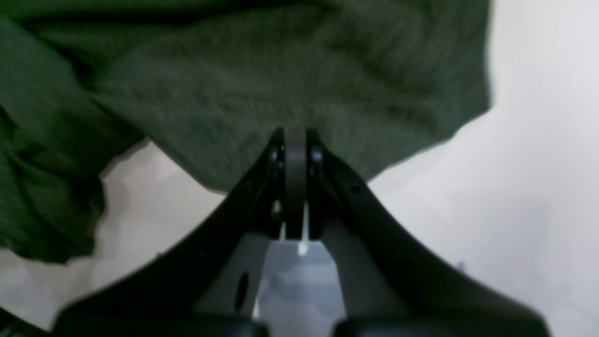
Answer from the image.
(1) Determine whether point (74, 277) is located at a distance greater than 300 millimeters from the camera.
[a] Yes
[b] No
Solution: b
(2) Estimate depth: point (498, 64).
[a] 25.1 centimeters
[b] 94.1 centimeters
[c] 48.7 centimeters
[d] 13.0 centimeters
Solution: d
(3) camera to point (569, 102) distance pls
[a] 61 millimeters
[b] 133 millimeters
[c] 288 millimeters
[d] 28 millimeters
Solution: b
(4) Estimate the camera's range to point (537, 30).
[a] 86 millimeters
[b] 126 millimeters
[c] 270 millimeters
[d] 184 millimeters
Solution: b
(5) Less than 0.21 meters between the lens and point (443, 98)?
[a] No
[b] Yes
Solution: b
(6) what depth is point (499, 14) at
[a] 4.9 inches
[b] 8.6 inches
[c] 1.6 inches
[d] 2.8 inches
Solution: a
